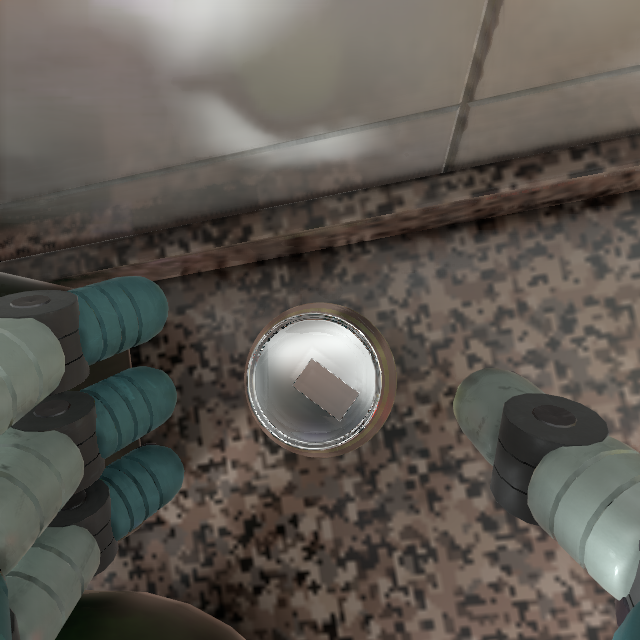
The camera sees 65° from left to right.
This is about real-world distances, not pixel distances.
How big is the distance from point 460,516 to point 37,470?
0.24 m

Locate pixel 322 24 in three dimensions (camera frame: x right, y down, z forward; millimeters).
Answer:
(1, -82, 141)

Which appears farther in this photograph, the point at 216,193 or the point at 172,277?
the point at 172,277

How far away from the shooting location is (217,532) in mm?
319

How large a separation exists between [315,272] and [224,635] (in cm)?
20.1

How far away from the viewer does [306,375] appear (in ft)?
0.67

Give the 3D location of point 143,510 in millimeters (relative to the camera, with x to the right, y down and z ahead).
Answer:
(-67, 72, 192)

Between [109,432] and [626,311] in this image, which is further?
[626,311]

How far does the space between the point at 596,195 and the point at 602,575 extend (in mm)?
232

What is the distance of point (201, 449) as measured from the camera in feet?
1.06

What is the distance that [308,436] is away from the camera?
0.20 m

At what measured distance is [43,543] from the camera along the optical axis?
15.9cm

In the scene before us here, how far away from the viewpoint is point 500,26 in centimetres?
15.4

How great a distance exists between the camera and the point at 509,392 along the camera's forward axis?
177 mm

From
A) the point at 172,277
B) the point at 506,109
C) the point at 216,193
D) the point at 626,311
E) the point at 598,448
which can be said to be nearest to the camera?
the point at 598,448

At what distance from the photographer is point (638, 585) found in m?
0.12

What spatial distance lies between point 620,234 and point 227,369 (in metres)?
0.25

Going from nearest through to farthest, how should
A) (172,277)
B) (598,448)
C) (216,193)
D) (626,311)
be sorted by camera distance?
(598,448)
(216,193)
(626,311)
(172,277)

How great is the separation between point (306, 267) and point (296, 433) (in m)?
0.14

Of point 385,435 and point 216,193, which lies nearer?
point 216,193

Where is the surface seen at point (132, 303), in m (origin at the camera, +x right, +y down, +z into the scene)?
(-0.064, -0.006, 0.172)

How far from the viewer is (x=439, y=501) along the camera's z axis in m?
0.30

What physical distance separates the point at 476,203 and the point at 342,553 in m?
0.22
